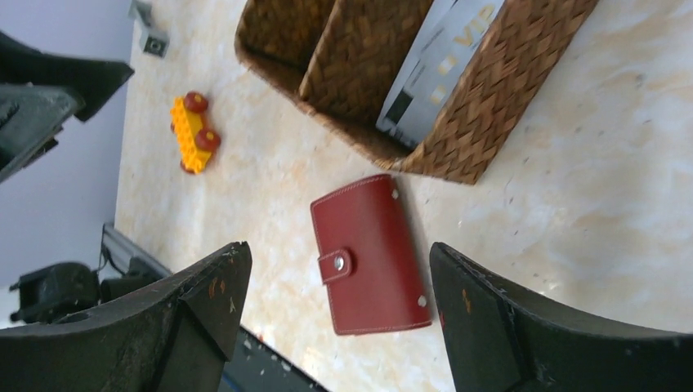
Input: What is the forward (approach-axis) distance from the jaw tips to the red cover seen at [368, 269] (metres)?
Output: 0.038 metres
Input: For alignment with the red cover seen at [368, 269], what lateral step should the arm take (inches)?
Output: Right 0.8 inches
